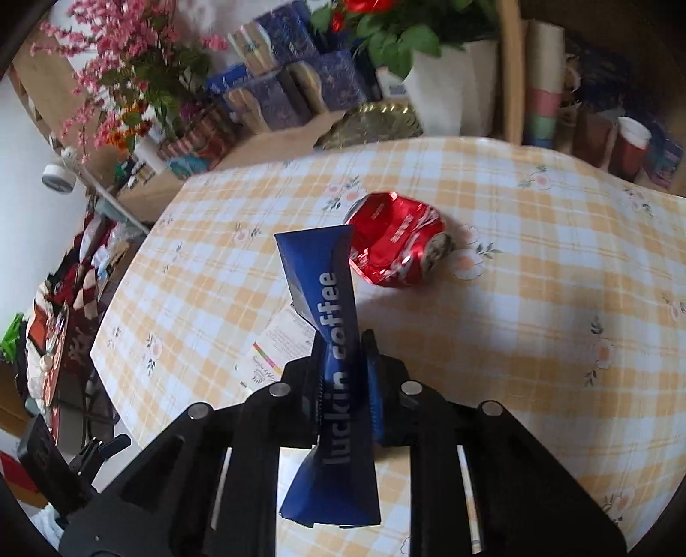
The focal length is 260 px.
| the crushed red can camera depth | 24.1 cm |
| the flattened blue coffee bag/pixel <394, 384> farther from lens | the flattened blue coffee bag |
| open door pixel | not in frame |
